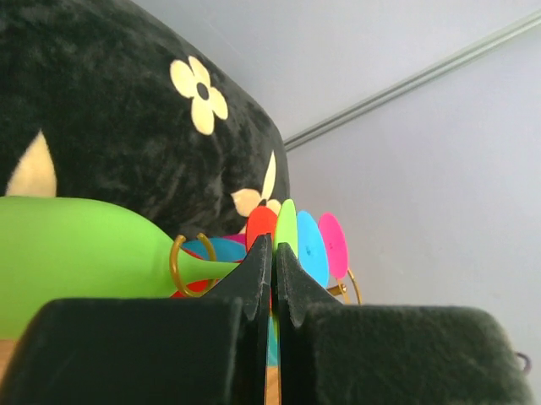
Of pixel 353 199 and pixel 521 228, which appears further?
pixel 353 199

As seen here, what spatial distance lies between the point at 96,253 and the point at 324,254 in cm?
21.6

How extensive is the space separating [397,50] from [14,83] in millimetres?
767

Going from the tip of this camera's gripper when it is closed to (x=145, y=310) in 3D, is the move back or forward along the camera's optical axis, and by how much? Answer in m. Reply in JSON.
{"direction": "back", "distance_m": 0.116}

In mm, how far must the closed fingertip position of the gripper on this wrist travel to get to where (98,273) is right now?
85

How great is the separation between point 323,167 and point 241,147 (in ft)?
1.77

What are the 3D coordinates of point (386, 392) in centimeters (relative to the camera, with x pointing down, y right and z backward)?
(1.7, 1.0, -2.9)

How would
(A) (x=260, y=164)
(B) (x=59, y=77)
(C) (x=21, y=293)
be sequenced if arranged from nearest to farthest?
(C) (x=21, y=293) → (B) (x=59, y=77) → (A) (x=260, y=164)

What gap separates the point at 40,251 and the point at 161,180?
243mm

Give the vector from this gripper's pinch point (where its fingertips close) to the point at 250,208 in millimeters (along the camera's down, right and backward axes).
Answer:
(-13, -41, -407)

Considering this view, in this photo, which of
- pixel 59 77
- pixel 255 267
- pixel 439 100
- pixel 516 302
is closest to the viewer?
pixel 255 267

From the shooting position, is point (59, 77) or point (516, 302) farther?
point (516, 302)

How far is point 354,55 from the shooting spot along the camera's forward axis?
0.76 m

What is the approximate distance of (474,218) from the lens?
783 millimetres

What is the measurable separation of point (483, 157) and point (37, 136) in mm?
879

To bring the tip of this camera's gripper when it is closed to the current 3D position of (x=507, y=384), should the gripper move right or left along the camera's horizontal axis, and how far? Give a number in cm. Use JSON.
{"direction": "right", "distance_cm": 2.2}

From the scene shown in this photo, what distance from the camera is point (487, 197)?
0.78 metres

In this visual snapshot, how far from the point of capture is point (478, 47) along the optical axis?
2.685ft

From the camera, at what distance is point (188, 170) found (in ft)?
1.36

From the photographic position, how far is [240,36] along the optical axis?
0.63 meters

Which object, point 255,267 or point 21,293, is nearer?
point 255,267

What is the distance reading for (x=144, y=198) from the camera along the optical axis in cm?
38.6

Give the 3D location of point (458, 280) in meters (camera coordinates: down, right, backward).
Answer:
(0.178, 0.434, -0.776)

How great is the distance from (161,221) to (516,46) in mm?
915

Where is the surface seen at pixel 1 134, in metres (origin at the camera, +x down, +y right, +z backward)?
(-0.058, -0.223, -0.264)

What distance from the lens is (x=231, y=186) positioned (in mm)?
503

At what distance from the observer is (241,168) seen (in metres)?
0.50
